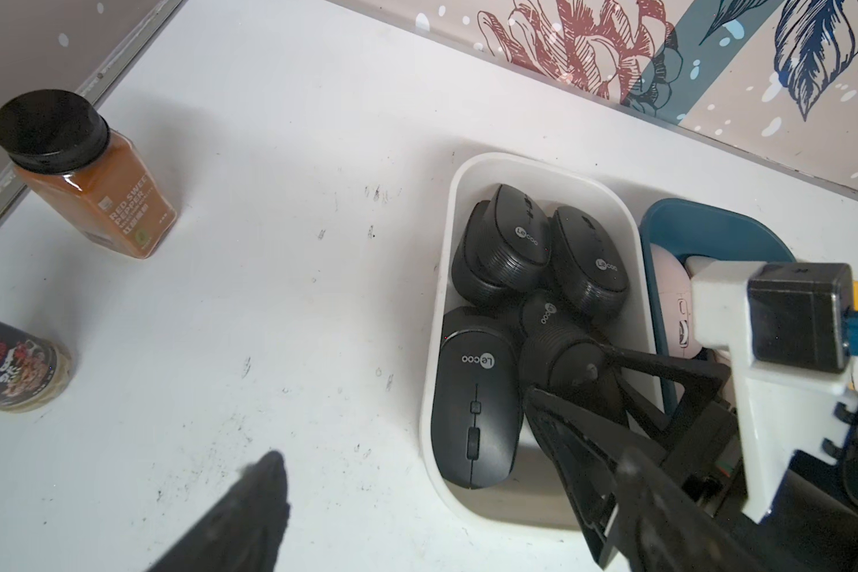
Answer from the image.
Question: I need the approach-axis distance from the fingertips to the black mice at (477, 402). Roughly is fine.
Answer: 11cm.

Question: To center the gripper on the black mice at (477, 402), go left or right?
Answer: Right.

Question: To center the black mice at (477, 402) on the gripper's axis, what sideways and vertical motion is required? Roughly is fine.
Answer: 2cm to the right / 10cm down.

